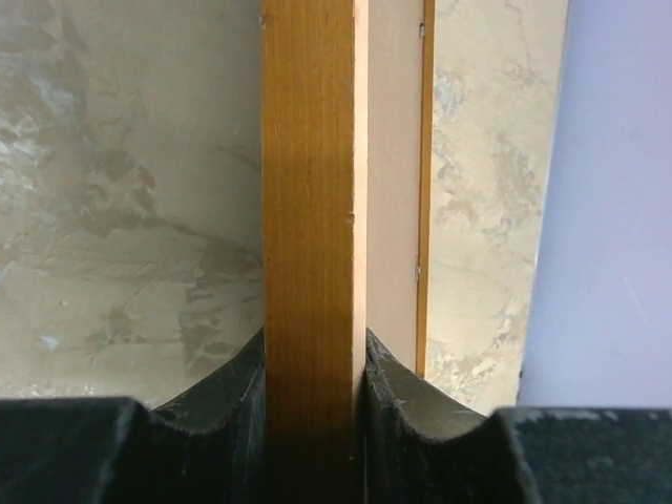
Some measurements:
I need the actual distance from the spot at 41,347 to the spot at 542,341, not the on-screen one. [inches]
23.4 inches

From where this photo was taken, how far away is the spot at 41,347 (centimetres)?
23.9 centimetres

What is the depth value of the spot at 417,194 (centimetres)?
39.4 centimetres

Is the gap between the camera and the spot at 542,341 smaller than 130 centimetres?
yes

